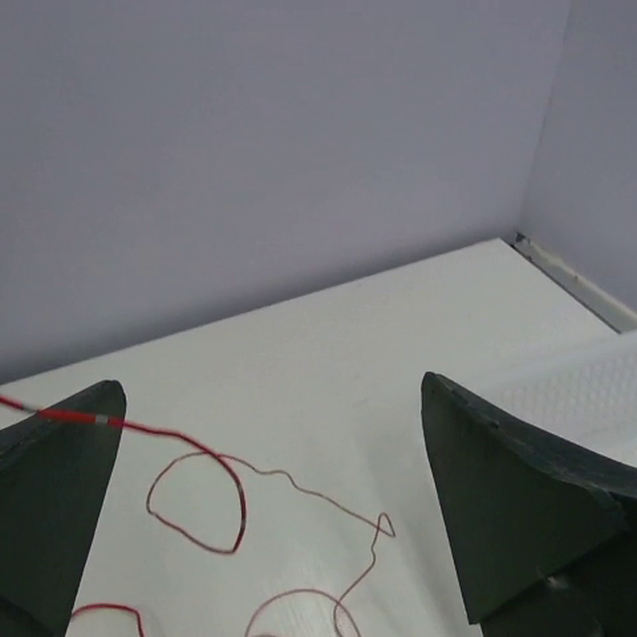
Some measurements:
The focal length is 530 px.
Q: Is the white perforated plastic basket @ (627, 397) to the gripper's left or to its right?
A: right
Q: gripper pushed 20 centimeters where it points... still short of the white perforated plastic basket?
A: no
